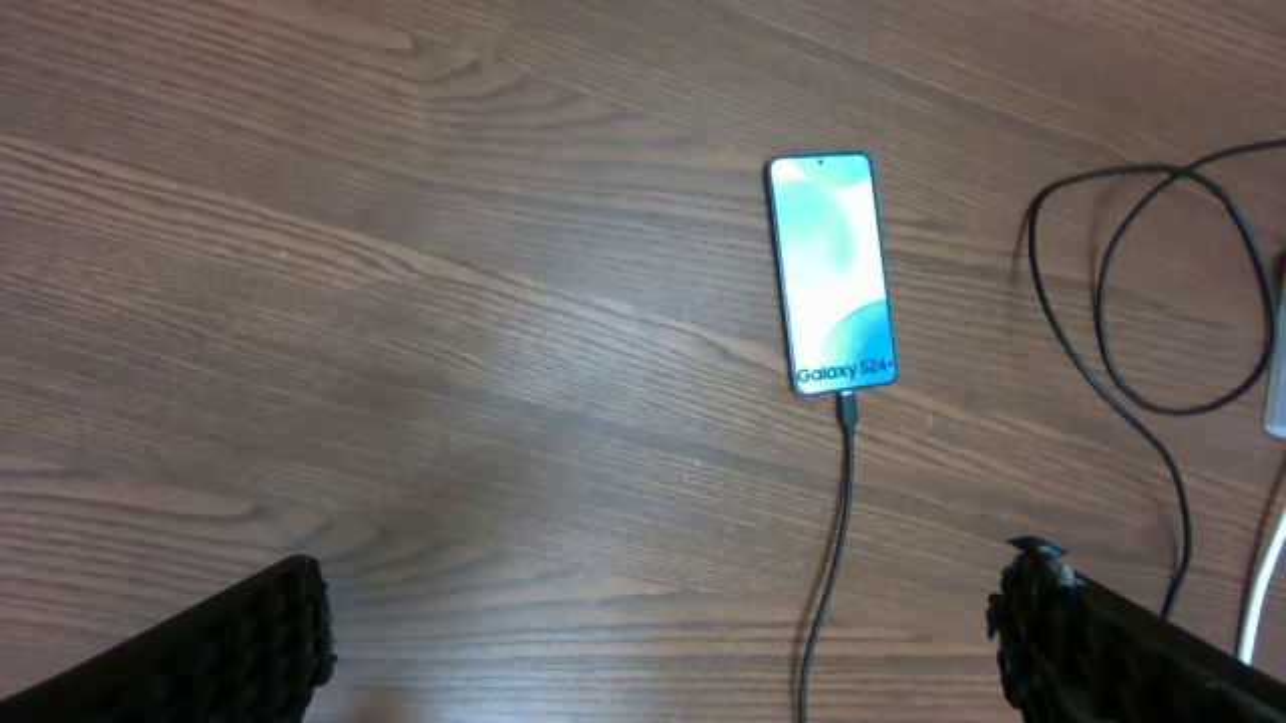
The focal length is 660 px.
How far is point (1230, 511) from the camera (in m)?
0.510
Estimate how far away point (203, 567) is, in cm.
35.4
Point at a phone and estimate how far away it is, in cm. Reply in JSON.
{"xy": [828, 239], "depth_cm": 43.0}
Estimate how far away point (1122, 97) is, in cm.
49.6
